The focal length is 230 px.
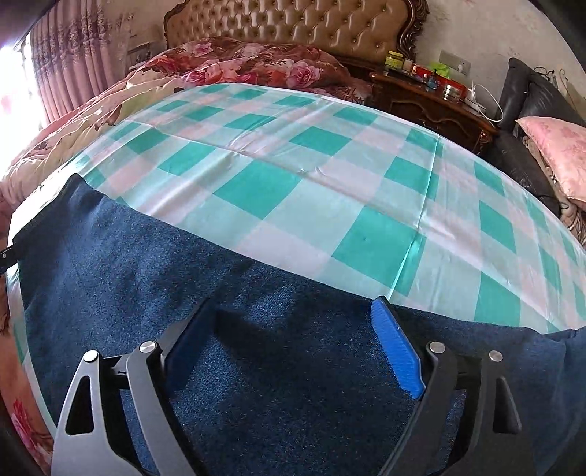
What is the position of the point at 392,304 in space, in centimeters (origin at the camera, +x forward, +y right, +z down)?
(12.1, 5.7, 3.6)

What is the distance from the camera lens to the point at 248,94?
1.203ft

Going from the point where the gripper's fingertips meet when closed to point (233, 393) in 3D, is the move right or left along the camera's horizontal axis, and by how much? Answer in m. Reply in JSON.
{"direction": "left", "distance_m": 0.030}

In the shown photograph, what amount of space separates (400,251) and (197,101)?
0.44 m

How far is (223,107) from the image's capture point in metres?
0.32

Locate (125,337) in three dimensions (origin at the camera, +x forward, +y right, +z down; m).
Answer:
(0.098, -0.100, 0.056)

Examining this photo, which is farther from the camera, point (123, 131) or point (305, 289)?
point (123, 131)

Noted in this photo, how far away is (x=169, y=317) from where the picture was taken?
109mm

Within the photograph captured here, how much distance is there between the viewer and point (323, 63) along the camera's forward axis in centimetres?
73.1

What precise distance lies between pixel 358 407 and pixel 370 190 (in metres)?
0.16

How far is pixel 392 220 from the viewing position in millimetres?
163

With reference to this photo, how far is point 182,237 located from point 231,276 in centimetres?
4.7

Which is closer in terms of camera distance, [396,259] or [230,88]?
[396,259]

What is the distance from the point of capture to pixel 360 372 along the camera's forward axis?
0.10 m

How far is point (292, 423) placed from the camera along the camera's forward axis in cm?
8.0

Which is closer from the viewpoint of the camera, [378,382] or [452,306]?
[378,382]

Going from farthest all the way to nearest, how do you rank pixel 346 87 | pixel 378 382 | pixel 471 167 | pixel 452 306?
1. pixel 346 87
2. pixel 471 167
3. pixel 452 306
4. pixel 378 382

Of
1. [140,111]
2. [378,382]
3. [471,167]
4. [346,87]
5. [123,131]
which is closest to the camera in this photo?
[378,382]

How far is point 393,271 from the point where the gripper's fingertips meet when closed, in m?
0.07

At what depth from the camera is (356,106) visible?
1.055ft

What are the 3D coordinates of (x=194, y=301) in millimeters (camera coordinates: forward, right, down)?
(116, -56, 33)

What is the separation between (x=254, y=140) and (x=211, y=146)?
52mm

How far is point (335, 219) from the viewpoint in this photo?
0.16 metres

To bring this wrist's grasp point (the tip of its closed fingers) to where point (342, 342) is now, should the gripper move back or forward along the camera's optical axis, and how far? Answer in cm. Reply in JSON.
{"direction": "back", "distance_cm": 2.4}

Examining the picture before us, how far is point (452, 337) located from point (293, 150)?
0.707 feet

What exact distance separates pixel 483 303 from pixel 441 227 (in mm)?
74

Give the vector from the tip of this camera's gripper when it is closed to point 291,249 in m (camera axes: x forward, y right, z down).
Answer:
(0.017, -0.003, -0.033)
